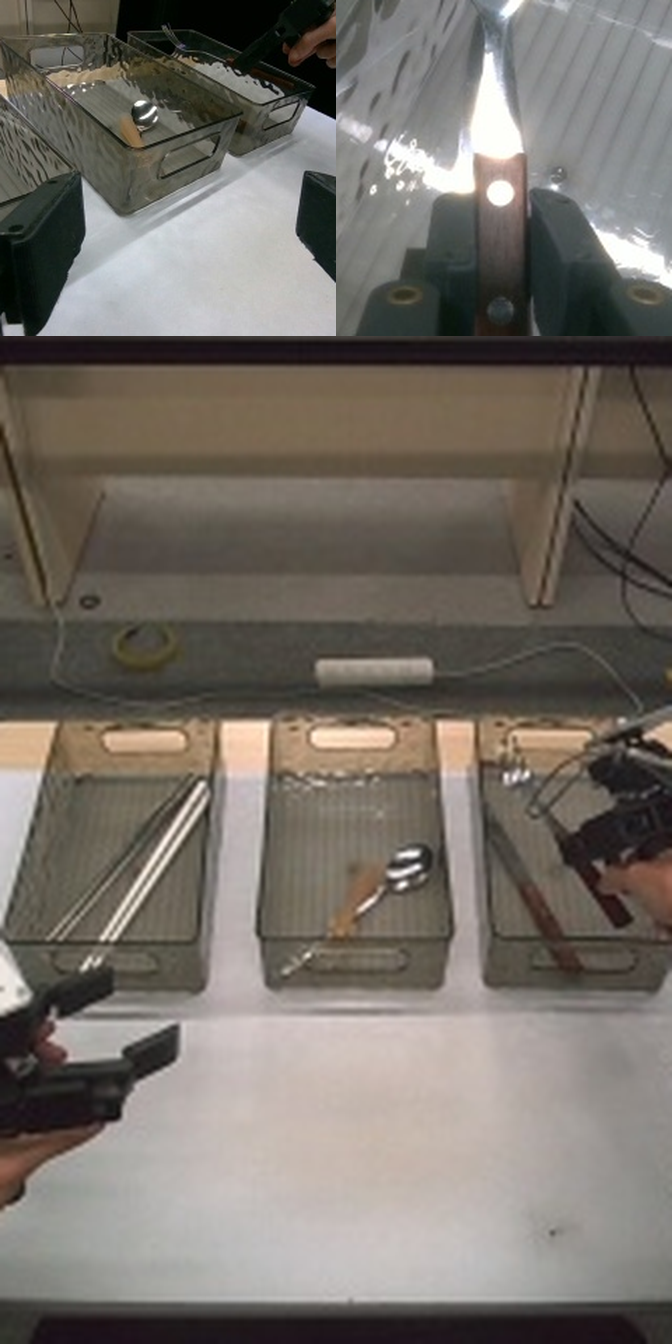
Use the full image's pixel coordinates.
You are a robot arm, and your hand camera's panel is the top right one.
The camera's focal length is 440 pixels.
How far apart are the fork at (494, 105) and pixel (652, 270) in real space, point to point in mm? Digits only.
124
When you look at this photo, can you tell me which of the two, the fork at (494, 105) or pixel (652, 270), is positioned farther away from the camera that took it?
pixel (652, 270)
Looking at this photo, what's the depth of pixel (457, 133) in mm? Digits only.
198
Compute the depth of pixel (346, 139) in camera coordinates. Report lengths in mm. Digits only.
157
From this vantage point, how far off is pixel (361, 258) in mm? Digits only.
183
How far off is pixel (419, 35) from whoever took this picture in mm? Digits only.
182
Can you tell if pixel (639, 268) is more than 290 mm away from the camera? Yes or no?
No
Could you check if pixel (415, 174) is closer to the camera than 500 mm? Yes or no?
Yes
